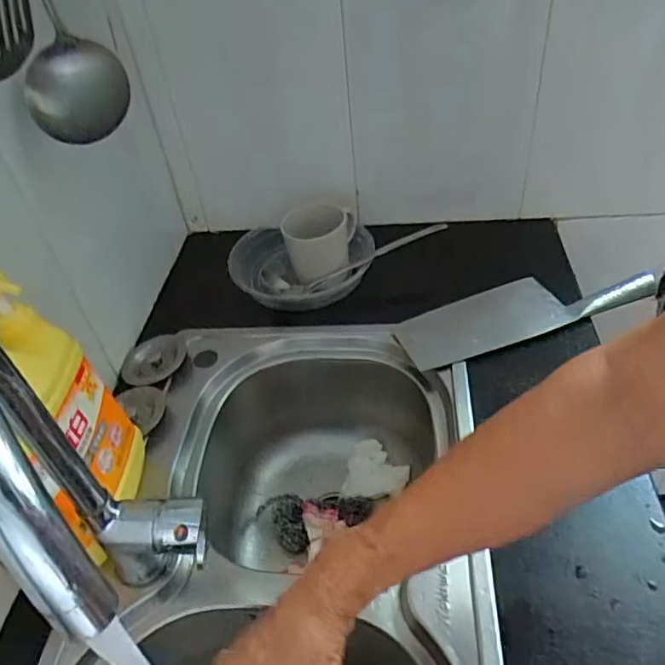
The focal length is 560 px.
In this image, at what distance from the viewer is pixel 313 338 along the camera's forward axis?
0.707 m

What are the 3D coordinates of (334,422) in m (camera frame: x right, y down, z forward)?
(0.003, 0.130, 0.807)

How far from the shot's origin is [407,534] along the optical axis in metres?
0.341

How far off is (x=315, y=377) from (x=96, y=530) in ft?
1.281

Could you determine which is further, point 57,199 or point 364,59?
point 364,59

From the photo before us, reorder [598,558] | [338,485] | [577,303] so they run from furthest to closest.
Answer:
[338,485]
[577,303]
[598,558]

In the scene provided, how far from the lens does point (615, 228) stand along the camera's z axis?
881mm

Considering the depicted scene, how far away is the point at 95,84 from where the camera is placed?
0.484m

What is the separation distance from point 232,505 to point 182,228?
0.436 m

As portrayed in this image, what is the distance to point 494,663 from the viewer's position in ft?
1.397

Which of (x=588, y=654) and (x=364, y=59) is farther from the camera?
(x=364, y=59)

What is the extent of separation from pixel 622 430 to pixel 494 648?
227mm

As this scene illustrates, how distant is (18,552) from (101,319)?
29.56 inches

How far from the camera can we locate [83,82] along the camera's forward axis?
1.574ft

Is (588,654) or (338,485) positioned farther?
(338,485)

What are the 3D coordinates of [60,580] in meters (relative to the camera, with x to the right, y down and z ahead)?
(-0.101, 0.091, 0.206)

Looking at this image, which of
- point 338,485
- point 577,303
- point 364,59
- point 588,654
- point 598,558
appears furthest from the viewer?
point 364,59

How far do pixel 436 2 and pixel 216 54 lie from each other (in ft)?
1.215

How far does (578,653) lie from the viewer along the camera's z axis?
43.1cm

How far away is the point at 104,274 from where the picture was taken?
905mm

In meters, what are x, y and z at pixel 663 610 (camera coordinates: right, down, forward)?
(0.266, 0.223, 0.448)

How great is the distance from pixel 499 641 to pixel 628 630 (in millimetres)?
104

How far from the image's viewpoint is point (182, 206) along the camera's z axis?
0.880 meters
